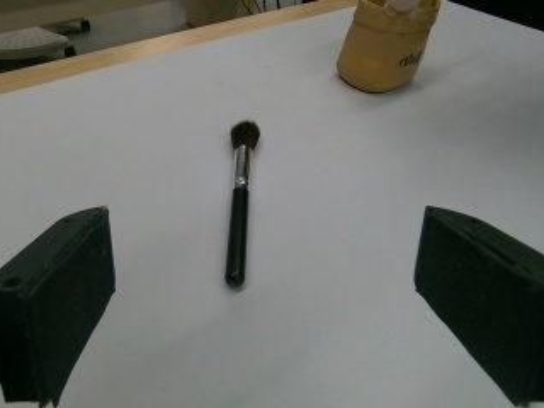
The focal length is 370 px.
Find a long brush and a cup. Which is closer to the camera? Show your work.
Long brush: pixel (237, 204), depth ~ 24.4 cm
Cup: pixel (386, 46), depth ~ 33.7 cm
Comparison: 24.4 < 33.7
Answer: long brush
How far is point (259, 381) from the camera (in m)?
0.176
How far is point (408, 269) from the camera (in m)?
0.222
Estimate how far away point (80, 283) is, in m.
0.078
